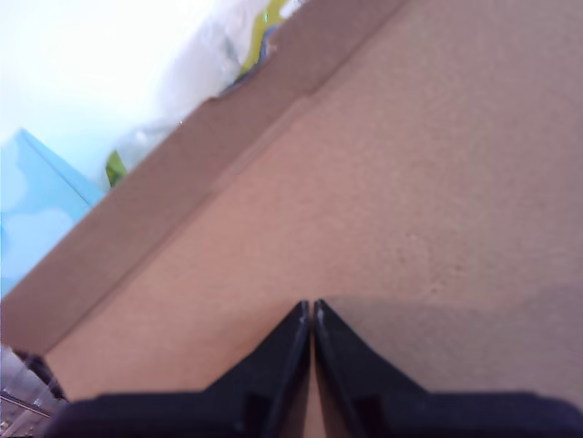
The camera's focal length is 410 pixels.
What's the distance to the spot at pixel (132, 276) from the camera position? Looks like 18.3 cm.
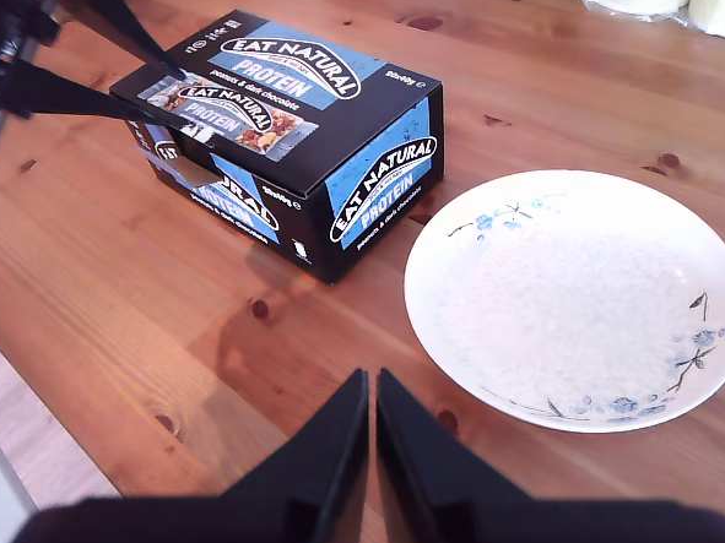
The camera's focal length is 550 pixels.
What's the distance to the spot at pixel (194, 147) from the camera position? Looks like 40.0 cm.
